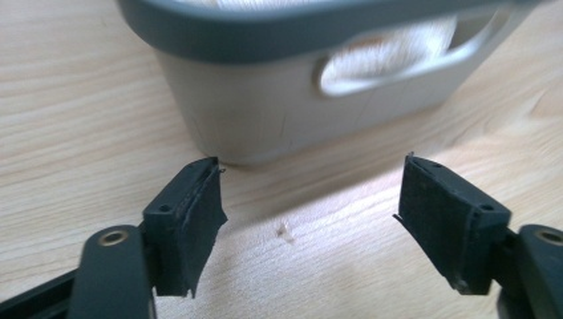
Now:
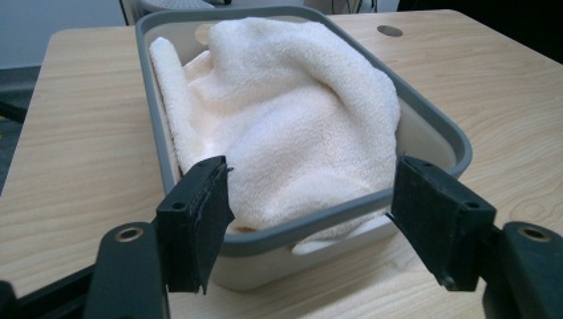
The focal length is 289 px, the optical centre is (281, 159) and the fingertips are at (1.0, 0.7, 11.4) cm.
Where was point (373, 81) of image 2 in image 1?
out of view
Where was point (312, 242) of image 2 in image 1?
[347, 80]
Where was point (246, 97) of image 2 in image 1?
out of view
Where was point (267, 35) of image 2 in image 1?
out of view
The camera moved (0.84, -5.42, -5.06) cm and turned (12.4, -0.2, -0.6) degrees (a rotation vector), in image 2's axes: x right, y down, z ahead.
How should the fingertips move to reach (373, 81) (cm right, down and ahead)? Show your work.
In image 1: out of view, so can't triangulate
Estimated depth: about 21.6 cm
Right of the camera = (x - centre x) * depth / focal length = (373 - 281) * 21.6 / 289 = 6.9 cm
Down from the camera = (y - centre y) * depth / focal length = (81 - 159) * 21.6 / 289 = -5.8 cm
From the fingertips = (right, down, depth) - fingertips = (6.9, -5.8, 21.6) - (1.0, 0.7, 11.4) = (5.9, -6.5, 10.2) cm
Between the fingers? no
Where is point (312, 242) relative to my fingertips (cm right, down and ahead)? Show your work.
In image 1: (347, 80)
Lens distortion: small
Corrected for the turn = (347, 80) rotated by (-12.4, 0.2, 0.6) degrees = (346, 145)
Parallax in y = 145 - 242 = -97 px
Pixels from centre = 145 - 159 = -14 px
Depth = (focal length * move down - pixels from centre * move ahead) / parallax = (289 * (-5.42) - (-14) * (-5.06)) / (-97) = (-1566.38 - 70.84) / (-97) = -1637.22 / (-97) = 16.9 cm
Right of the camera = (x - centre x) * depth / focal length = (312 - 281) * 16.9 / 289 = 1.8 cm
Down from the camera = (y - centre y) * depth / focal length = (242 - 159) * 16.9 / 289 = 4.9 cm
From the fingertips = (right, down, depth) - fingertips = (1.8, 4.9, 16.9) - (1.0, 0.7, 11.4) = (0.8, 4.2, 5.5) cm
Between the fingers? no
